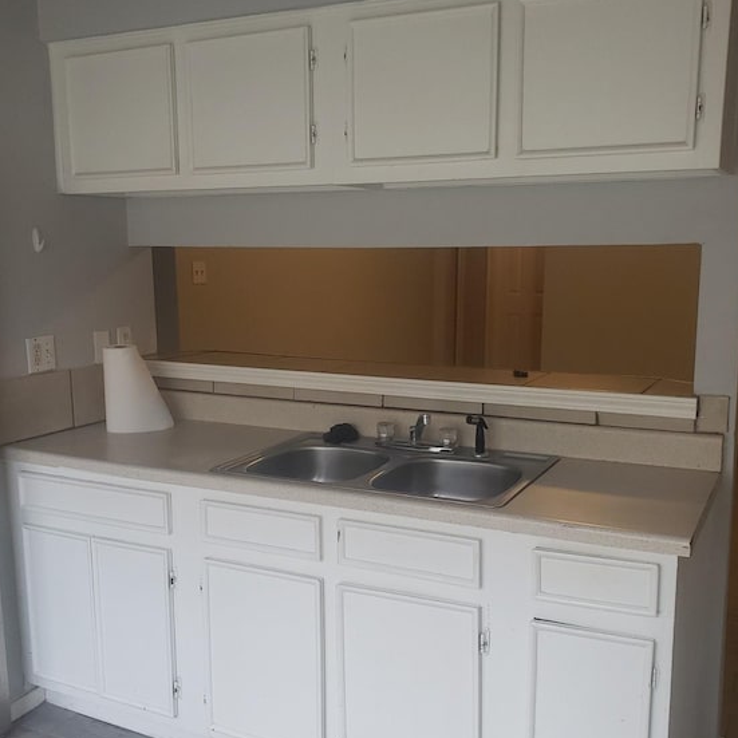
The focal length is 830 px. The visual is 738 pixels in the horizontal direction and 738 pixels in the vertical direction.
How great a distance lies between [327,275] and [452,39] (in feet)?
8.97

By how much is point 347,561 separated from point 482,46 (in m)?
1.28

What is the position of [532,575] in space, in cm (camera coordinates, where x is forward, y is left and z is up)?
(183, -36, -46)

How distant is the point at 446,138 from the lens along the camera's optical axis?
206 centimetres

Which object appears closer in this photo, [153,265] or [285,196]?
[285,196]

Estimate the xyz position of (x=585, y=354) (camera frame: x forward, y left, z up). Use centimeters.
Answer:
(553, -144, 10)

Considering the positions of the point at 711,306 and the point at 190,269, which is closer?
the point at 711,306

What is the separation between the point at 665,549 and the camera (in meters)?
1.68

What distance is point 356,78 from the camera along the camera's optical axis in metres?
2.13

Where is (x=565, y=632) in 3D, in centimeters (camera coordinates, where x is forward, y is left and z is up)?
(181, -43, -57)

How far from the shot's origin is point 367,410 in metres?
2.59

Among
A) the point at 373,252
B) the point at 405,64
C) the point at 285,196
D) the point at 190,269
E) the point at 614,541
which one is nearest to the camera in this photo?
the point at 614,541

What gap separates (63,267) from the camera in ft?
8.77

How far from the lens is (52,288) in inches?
104

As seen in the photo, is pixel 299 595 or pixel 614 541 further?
pixel 299 595

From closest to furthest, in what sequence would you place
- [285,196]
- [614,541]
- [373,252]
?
[614,541] < [285,196] < [373,252]

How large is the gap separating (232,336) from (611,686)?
256 cm

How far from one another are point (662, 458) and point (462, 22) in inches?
47.9

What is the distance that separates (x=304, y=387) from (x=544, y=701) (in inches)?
48.3

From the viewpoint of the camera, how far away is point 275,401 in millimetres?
2722

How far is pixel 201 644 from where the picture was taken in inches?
89.7

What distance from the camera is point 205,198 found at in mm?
2709

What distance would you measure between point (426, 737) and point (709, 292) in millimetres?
1299
